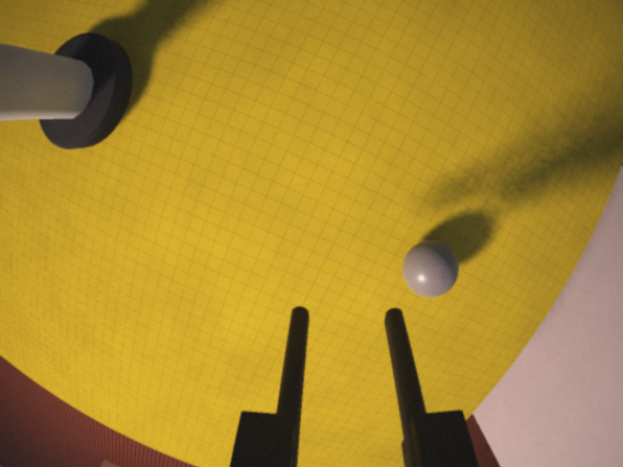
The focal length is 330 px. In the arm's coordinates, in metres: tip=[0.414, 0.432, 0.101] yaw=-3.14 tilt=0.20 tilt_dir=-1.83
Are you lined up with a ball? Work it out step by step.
Ball: at (431, 269)
Going straight down, the gripper lands at: (337, 266)
Error right in the image ~ 0.056 m
Error up in the image ~ 0.013 m
Image right, in the arm's axes = (cos(yaw), sin(yaw)) = (cos(-3.14), sin(-3.14)) = (-1.000, -0.002)
Image up, in the arm's axes = (-sin(yaw), cos(yaw)) = (0.002, -1.000)
Move = error right * image right + error up * image up = 0.056 * (-1.000, -0.002) + 0.013 * (0.002, -1.000) = (-0.056, -0.013) m
Target = tip + move = (0.414, 0.432) + (-0.056, -0.013) = (0.358, 0.419) m
Distance to move = sqrt((-0.056)**2 + (-0.013)**2) = 0.057 m
Lined up (within 0.02 m)? 0.057 >= 0.02, so no
